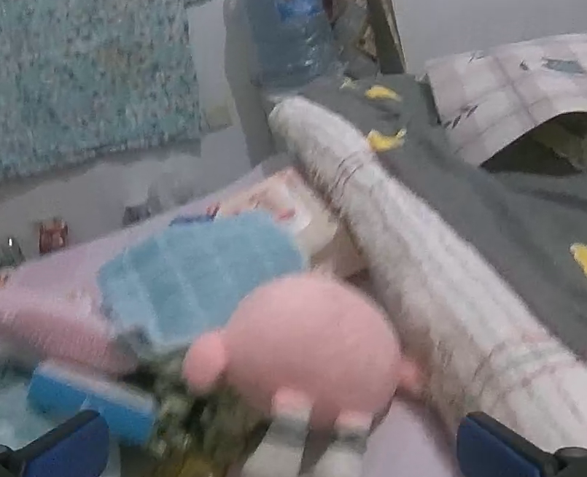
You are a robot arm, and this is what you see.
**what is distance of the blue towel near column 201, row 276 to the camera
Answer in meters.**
0.327

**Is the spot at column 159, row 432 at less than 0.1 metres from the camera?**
no

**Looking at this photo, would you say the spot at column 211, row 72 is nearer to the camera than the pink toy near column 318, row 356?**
no

